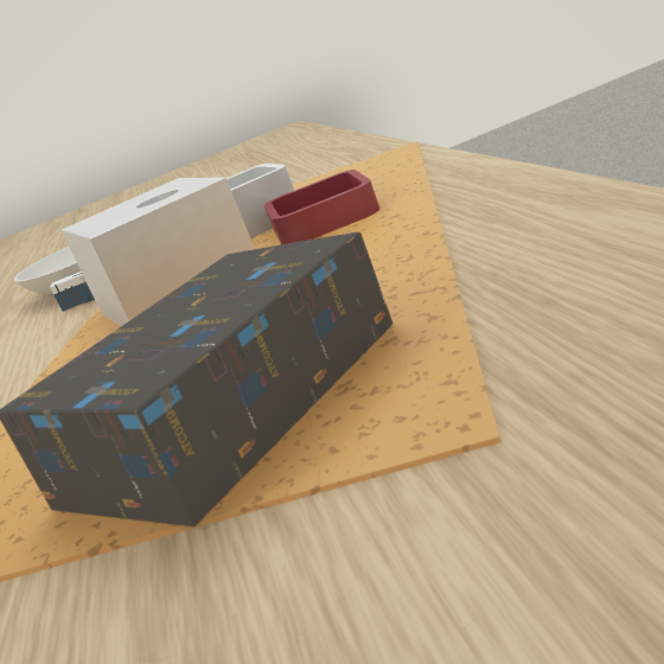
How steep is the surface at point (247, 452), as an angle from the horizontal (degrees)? Approx. 90°
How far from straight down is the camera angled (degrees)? Approx. 70°
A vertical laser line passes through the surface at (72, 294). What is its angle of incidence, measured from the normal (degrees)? Approx. 90°
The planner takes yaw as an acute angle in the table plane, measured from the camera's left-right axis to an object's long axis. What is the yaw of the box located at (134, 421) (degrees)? Approx. 57°
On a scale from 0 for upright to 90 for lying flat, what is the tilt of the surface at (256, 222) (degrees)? Approx. 0°
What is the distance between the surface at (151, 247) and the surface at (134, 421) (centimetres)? Approx. 27 centimeters
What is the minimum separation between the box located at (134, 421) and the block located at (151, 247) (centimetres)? Approx. 12 centimeters
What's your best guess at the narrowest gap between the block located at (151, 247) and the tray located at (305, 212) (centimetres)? Approx. 3 centimeters
